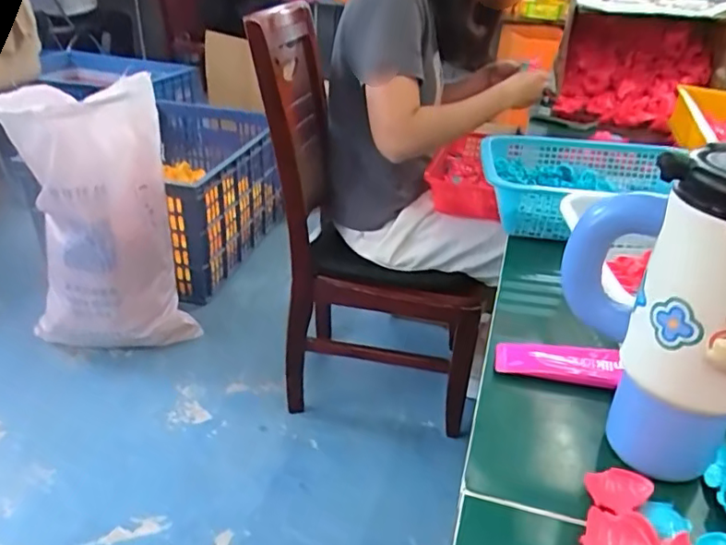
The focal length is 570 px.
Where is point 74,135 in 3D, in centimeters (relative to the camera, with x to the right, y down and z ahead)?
(-73.3, -34.8, 147.5)

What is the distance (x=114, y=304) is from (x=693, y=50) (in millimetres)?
2205

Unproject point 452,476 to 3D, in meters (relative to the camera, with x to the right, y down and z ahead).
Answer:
(0.204, 0.463, 1.302)

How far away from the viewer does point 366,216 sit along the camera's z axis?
134.0cm

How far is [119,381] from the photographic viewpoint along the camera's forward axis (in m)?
1.70

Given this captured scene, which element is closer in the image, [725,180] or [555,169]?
[725,180]

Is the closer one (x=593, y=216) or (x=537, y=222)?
(x=593, y=216)

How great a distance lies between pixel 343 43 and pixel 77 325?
1153 millimetres

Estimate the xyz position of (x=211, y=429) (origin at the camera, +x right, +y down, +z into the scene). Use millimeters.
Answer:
(-385, 399, 1473)

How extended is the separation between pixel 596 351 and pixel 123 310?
4.596 feet

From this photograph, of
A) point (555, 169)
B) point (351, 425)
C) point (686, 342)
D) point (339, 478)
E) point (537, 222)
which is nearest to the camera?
point (686, 342)

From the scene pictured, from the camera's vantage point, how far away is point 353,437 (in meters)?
1.48

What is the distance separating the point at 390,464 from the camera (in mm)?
1389

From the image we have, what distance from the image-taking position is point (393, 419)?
1.55 metres

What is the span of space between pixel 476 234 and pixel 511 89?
32.2cm

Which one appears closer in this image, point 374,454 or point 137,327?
point 374,454

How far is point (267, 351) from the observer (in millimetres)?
2107

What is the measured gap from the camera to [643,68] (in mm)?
1926

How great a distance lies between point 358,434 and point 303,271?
46.1cm

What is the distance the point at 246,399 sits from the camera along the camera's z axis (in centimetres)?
158.2

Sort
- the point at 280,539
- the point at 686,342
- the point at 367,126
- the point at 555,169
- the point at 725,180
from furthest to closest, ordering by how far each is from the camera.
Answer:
the point at 280,539 → the point at 367,126 → the point at 555,169 → the point at 686,342 → the point at 725,180

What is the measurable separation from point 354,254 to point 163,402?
73.6 centimetres

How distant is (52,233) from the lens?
5.275 ft
